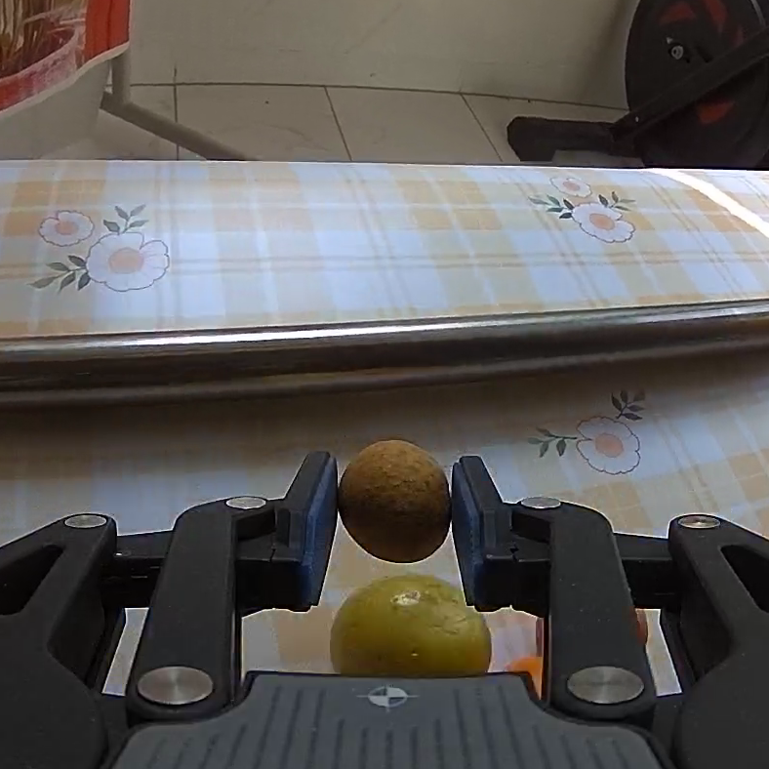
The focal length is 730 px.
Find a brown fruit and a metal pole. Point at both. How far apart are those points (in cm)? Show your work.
Brown fruit: at (394, 503), depth: about 13.4 cm
Metal pole: at (454, 348), depth: about 28.8 cm
Gap across the image: about 3.1 cm
Depth gap = 28.8 - 13.4 = 15.4 cm
Distance = sqrt(gap across the image^2 + depth gap^2) = sqrt(3.1^2 + 15.4^2) = 15.7 cm
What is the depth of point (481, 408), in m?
0.30
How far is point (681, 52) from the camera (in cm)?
120.2
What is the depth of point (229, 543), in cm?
9.2
